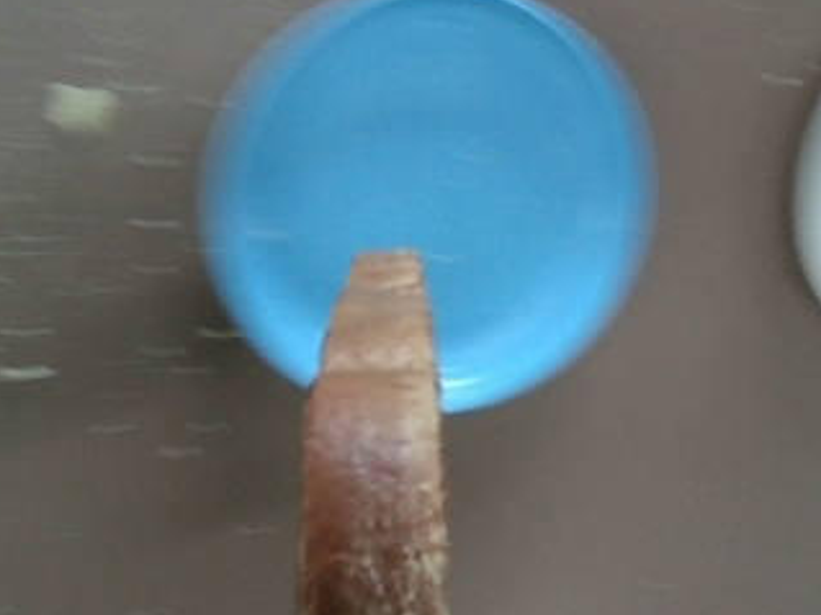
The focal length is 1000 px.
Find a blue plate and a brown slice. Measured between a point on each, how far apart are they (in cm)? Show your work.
Blue plate: at (446, 122), depth ≈ 45.4 cm
Brown slice: at (371, 459), depth ≈ 12.9 cm
Difference across the image ≈ 11.1 cm
Depth difference = 45.4 − 12.9 = 32.5 cm
Straight-line distance = √(difference across the image² + depth difference²) = √(11.1² + 32.5²) = 34.3 cm
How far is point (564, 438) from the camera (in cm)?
53.7
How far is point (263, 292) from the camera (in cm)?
44.9
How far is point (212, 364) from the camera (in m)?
0.47
